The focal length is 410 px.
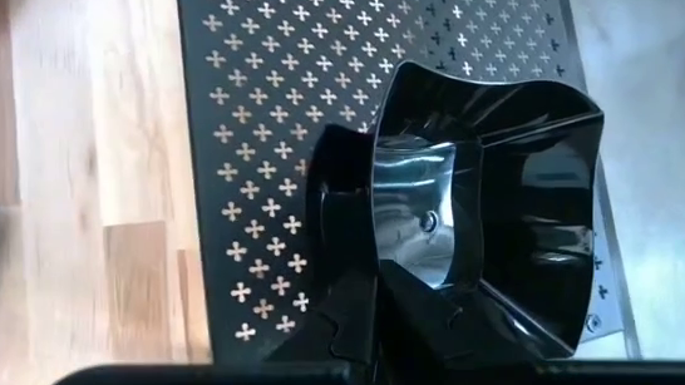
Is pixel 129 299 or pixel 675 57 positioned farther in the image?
pixel 675 57

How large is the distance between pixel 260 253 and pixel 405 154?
0.226 feet

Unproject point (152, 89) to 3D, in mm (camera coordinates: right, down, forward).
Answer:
(-135, -73, 289)

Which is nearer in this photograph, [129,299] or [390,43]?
[390,43]

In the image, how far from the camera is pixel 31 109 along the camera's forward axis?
261mm

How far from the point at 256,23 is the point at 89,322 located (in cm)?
21.2

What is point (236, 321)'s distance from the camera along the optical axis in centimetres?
15.4

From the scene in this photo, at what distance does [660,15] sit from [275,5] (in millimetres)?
2368

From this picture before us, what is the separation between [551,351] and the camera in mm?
123

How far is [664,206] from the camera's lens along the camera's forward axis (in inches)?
66.21

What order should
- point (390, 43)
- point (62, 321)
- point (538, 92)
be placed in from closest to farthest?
point (538, 92)
point (390, 43)
point (62, 321)

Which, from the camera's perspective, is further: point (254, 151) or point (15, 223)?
point (15, 223)

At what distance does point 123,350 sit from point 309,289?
6.64 inches

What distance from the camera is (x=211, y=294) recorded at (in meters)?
0.15

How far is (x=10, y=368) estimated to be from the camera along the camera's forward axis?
9.21 inches

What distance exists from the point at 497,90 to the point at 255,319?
0.392 feet

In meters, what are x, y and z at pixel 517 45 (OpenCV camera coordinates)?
(0.097, -0.081, 0.227)

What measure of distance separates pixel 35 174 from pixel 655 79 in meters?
2.25

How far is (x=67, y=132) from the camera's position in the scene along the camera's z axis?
26.6 centimetres

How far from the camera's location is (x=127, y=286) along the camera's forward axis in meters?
0.26

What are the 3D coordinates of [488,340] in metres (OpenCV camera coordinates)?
(0.023, 0.023, 0.062)

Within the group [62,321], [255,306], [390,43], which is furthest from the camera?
[62,321]

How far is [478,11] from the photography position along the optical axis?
0.728 feet
